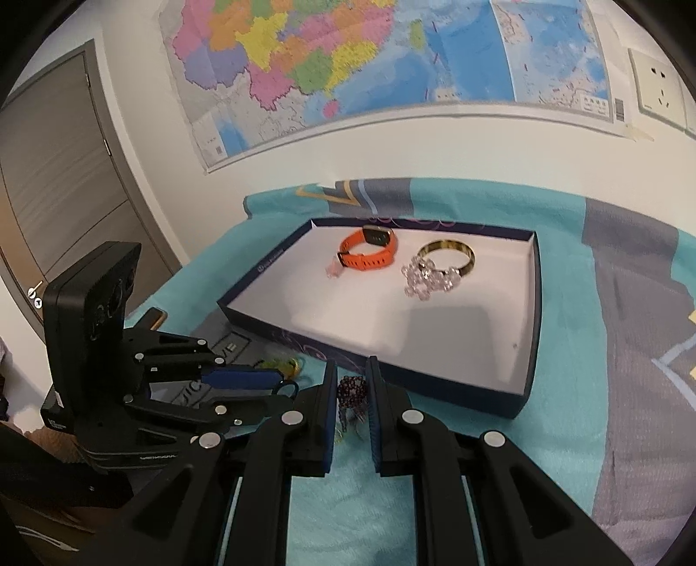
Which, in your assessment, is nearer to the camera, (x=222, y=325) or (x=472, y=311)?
(x=472, y=311)

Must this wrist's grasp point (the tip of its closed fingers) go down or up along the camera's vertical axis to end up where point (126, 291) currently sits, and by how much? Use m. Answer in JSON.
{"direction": "up", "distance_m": 0.043}

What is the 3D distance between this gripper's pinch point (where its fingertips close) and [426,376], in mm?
47

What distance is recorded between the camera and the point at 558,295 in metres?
0.187

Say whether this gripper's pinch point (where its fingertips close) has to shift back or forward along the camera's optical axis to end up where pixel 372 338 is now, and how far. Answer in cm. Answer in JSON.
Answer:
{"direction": "forward", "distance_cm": 8.9}

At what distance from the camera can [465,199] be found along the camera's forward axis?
0.319m

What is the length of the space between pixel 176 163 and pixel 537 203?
1048mm

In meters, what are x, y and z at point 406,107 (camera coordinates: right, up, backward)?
(0.079, 0.267, -0.290)

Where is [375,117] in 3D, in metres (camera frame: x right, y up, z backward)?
(0.039, 0.271, -0.325)

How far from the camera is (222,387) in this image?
0.173 m

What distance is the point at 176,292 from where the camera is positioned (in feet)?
1.321

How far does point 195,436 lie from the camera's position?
0.373ft

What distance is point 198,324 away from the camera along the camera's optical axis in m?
0.309

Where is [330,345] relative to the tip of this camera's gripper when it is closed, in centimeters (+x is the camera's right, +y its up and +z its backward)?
(-1.4, 0.6, -5.4)

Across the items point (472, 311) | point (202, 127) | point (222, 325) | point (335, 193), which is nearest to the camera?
point (472, 311)

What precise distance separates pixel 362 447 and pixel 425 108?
0.384 metres

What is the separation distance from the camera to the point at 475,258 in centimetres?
25.4

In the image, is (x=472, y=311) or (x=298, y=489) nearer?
(x=298, y=489)

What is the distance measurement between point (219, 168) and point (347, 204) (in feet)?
1.443

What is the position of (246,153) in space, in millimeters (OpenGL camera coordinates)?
(-239, 342, -517)

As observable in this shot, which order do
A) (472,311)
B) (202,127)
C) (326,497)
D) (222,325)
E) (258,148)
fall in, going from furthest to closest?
(202,127) → (258,148) → (222,325) → (472,311) → (326,497)

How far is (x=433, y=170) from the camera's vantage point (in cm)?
33.7

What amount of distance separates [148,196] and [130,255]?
1.390m

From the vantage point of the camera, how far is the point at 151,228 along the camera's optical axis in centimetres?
108.9

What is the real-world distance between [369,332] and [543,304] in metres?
0.158

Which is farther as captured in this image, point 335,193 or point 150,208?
point 150,208

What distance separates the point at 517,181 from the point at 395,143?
0.184m
